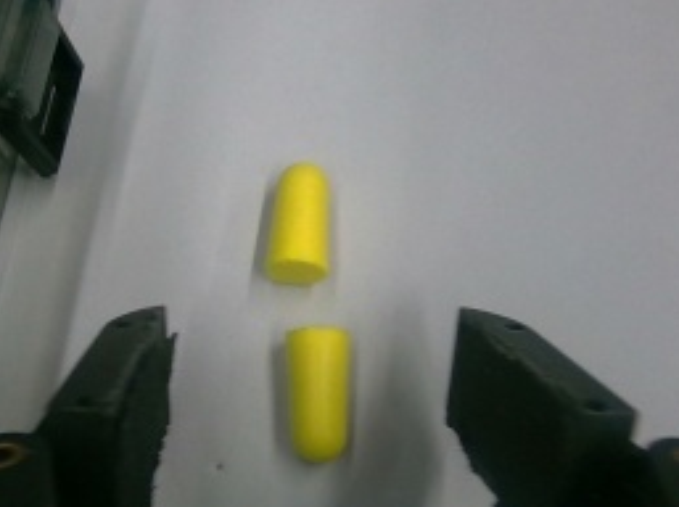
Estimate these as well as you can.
The estimated width of the small yellow foam cylinder at pixel column 297, row 233 is 1.1 cm.
Judging from the image, the small yellow foam cylinder at pixel column 297, row 233 is about 2.4 cm long.
